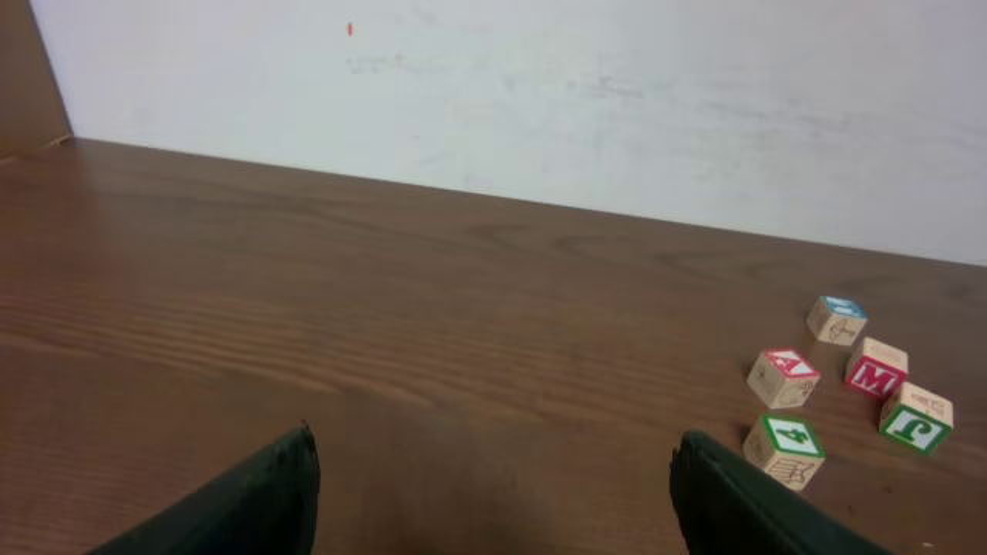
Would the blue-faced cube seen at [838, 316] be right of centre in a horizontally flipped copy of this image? No
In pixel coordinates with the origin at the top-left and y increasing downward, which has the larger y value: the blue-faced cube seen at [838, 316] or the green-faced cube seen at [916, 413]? The green-faced cube
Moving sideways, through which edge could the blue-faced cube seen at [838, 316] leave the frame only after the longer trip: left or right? Left
